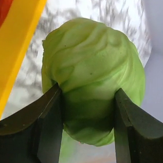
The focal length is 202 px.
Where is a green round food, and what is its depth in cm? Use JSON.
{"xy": [92, 78], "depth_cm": 12.0}
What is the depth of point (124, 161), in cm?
7.6
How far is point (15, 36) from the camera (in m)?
0.238
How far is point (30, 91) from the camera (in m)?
0.367
